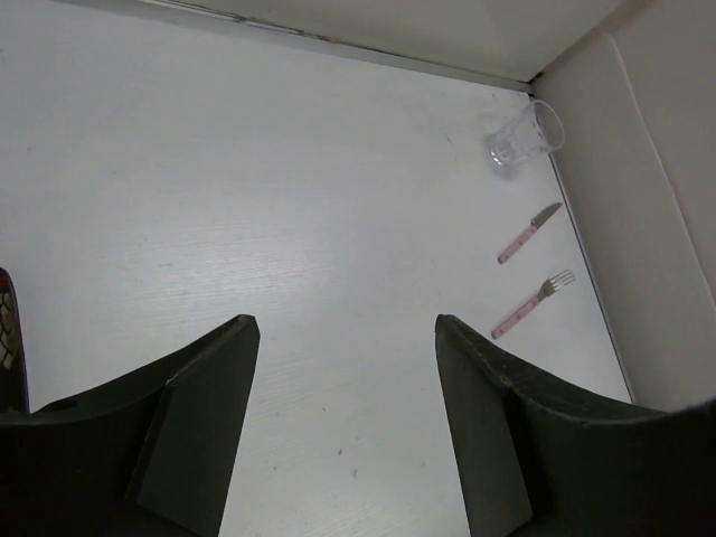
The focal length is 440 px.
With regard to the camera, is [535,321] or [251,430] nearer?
[251,430]

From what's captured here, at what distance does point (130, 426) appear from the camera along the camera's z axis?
69mm

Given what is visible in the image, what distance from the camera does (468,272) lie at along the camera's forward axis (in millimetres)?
618

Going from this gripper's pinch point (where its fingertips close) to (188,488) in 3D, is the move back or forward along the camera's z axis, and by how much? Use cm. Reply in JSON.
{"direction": "back", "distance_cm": 5.8}

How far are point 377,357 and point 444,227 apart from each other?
0.729 feet

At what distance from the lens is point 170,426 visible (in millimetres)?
83

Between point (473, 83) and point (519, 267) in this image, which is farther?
point (473, 83)

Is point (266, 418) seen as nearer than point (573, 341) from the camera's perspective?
Yes

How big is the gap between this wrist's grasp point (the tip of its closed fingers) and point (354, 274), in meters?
0.363

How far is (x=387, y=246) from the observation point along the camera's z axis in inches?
21.69

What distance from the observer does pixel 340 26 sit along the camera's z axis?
59.8 centimetres

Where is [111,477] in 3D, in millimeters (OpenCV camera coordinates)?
(-37, 30, 64)

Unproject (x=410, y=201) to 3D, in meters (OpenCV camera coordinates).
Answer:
(0.066, -0.099, 0.594)

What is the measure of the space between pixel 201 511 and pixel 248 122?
0.463 meters

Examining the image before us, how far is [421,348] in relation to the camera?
0.537 metres

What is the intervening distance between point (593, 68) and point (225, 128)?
696 mm

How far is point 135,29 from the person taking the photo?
1.484 feet

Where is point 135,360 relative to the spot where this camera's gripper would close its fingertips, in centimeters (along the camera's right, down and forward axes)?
(-18.5, 5.7, 21.9)

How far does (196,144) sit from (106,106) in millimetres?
85

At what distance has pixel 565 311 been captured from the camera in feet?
2.361

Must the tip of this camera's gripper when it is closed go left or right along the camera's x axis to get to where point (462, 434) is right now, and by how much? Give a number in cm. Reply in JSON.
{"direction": "right", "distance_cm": 3.2}

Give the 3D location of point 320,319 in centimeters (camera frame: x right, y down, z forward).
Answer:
(-4.4, 4.8, 47.3)

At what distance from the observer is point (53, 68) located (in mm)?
397

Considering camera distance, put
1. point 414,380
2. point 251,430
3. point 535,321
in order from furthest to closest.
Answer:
1. point 535,321
2. point 414,380
3. point 251,430

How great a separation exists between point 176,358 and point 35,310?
12.64 inches

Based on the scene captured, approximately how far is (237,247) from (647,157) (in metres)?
0.706

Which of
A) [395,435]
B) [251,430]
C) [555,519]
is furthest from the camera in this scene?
[395,435]
